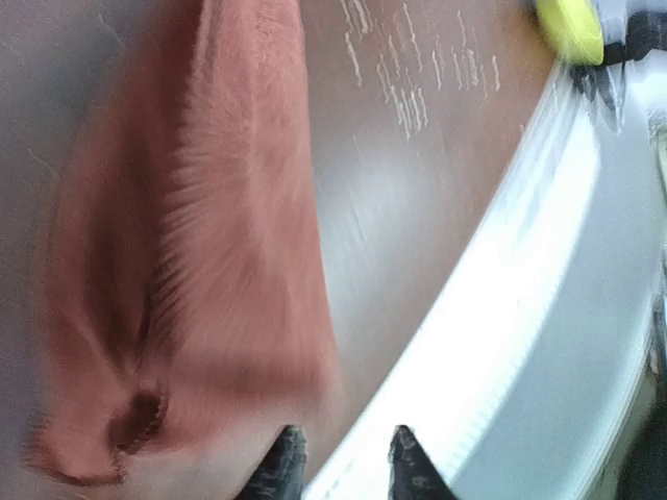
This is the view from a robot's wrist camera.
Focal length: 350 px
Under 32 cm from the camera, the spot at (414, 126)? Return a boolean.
True
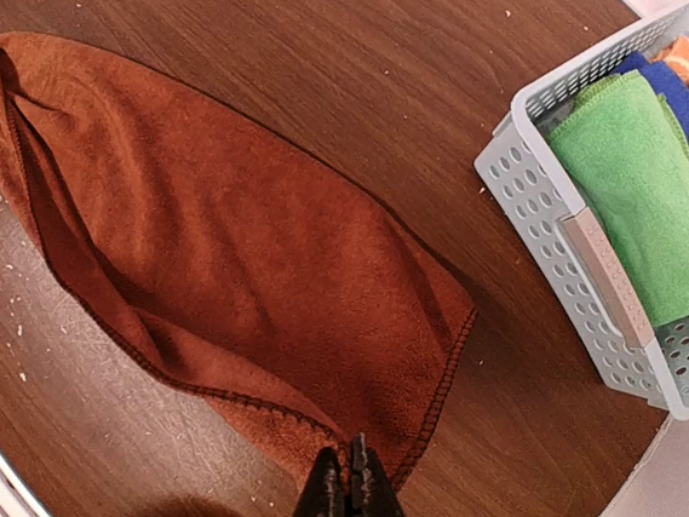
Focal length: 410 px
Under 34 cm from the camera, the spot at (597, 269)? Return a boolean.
True
